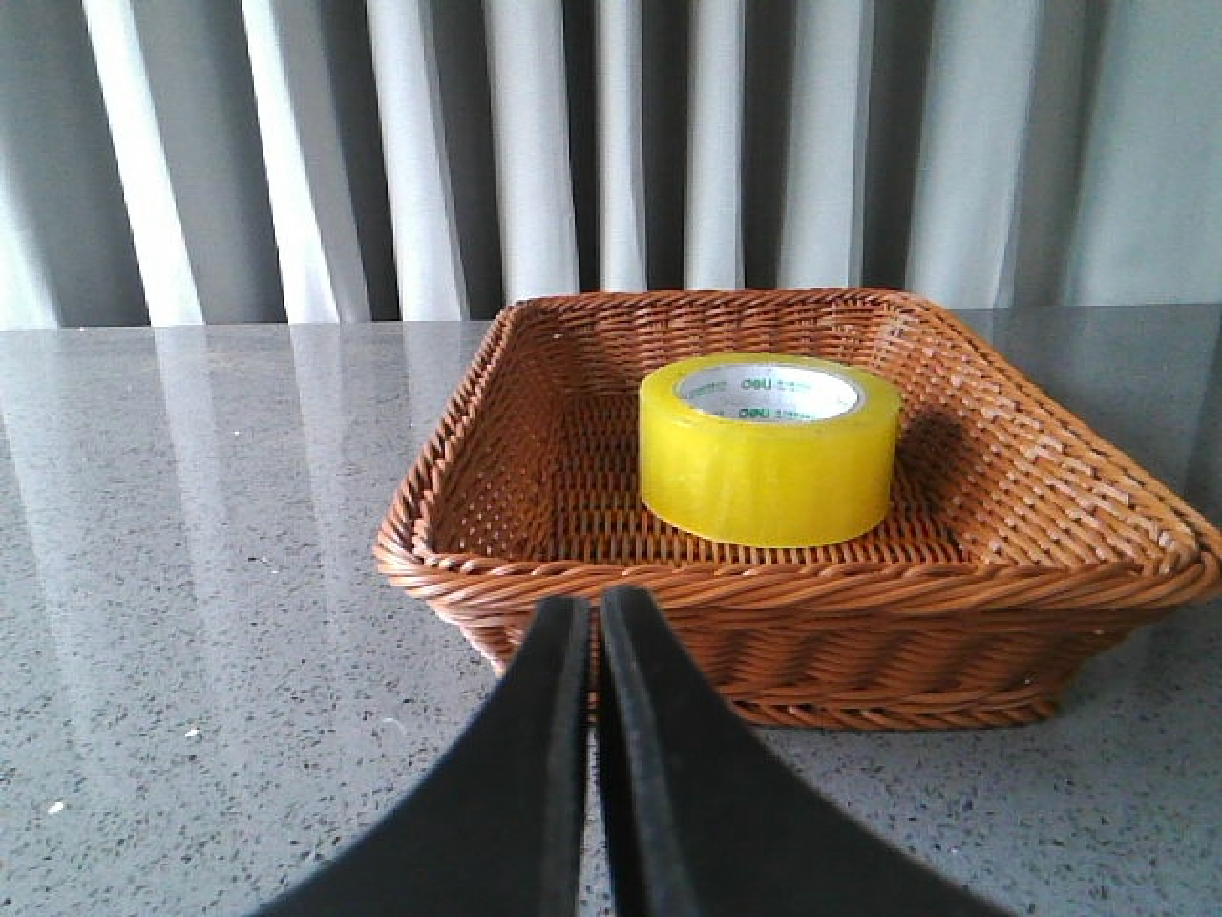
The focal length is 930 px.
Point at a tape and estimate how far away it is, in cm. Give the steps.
Position in the image: (766, 447)
Edges: (640, 450), (894, 450)
Size in pixels = 894 - 640 = 254 px
True size ~ 10.5 cm
Distance = focal length * true size / size in pixels = 930 * 10.5 / 254 = 38.4 cm
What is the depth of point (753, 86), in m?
0.728
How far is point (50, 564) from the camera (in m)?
0.409
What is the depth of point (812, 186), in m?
0.741
